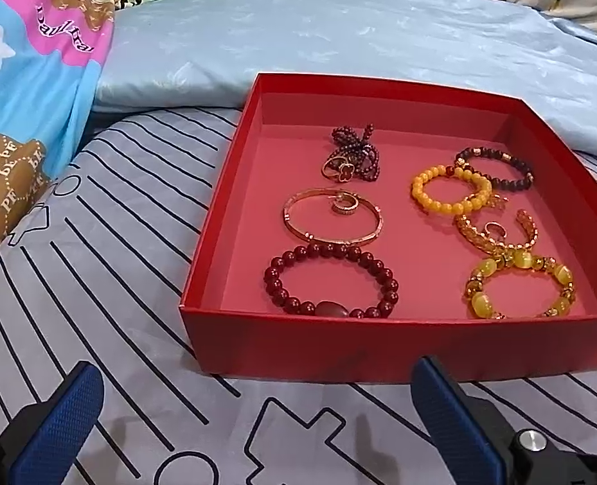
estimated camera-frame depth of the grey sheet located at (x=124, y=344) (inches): 7
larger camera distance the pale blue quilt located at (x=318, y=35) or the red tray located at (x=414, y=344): pale blue quilt
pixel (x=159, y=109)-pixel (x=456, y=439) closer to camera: pixel (x=456, y=439)
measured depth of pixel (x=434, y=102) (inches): 12
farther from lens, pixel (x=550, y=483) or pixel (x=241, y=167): pixel (x=241, y=167)
